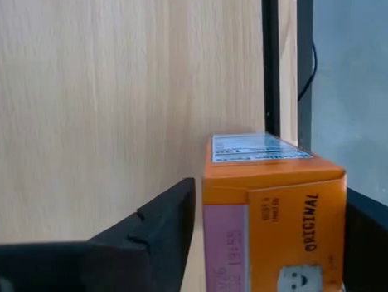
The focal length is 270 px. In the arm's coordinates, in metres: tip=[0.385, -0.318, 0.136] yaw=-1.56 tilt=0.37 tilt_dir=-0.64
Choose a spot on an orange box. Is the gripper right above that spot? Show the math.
Orange box: pixel (273, 217)
Where the gripper would land: (260, 188)
Error right in the picture: about -0.007 m, ignoring height (the point only appears right of the landing spot because of the viewpoint)
Error up in the picture: about 0.001 m
Picture right, in the arm's axes = (cos(yaw), sin(yaw)) = (cos(-1.56), sin(-1.56)) = (0.011, -1.000)
Picture up, in the arm's axes = (-sin(yaw), cos(yaw)) = (1.000, 0.011)
Move = error right * picture right + error up * picture up = -0.007 * (0.011, -1.000) + 0.001 * (1.000, 0.011) = (0.001, 0.007) m
New position = tip + move = (0.385, -0.318) + (0.001, 0.007) = (0.386, -0.311) m
Distance to move = sqrt(0.001^2 + 0.007^2) = 0.007 m
Lined up (within 0.02 m)? 0.007 < 0.02, so yes
